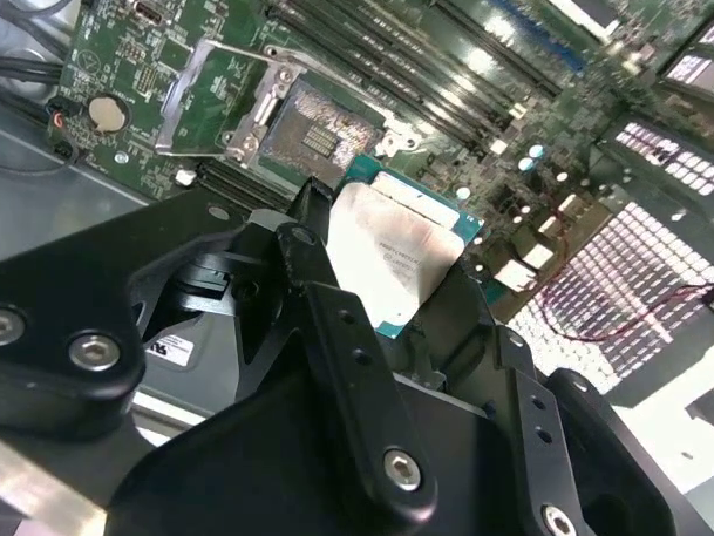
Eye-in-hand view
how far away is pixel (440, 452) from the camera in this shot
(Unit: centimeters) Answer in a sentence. Looking through the camera, pixel (440, 452) is about 7.9 centimeters away.
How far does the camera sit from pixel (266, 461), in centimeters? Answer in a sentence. Measured from the camera, pixel (266, 461) is 6.4 centimeters away.
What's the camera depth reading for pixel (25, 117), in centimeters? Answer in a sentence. The depth of pixel (25, 117) is 28.5 centimeters.
